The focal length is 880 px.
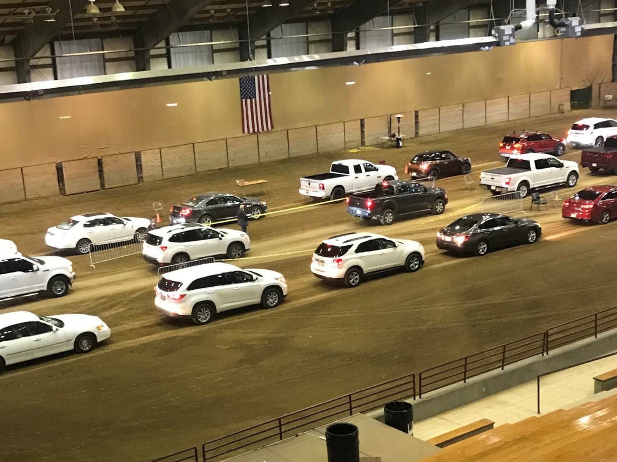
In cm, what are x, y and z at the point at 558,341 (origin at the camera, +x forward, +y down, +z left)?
(1891, 237, -534)

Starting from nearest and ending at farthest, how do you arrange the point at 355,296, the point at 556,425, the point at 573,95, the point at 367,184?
the point at 556,425 < the point at 355,296 < the point at 367,184 < the point at 573,95

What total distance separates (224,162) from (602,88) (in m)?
28.3

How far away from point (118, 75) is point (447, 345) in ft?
44.4

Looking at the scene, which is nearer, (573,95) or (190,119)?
(190,119)

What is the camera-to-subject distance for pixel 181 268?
23.9 meters

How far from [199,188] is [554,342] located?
21.2 m

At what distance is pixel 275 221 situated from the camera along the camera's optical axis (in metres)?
30.9

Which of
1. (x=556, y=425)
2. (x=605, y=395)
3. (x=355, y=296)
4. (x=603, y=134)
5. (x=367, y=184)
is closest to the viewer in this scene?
(x=556, y=425)

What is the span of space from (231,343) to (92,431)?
183 inches

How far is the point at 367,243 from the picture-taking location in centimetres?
2372

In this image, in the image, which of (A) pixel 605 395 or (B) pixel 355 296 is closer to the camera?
(A) pixel 605 395

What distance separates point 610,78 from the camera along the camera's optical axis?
58.1 metres

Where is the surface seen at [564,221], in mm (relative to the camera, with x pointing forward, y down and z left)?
(29659, -305, -8599)

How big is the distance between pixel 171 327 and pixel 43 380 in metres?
3.69

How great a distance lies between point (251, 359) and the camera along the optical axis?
18590 mm

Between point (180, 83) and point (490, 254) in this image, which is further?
point (180, 83)

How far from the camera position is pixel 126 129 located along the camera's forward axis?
39072 mm

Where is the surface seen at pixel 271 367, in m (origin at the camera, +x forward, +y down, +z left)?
(18.15, 2.82, 0.77)

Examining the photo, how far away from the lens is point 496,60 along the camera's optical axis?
51356mm

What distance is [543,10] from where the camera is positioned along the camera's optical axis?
2575 cm

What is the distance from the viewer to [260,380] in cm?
1750

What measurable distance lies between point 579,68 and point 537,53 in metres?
4.38
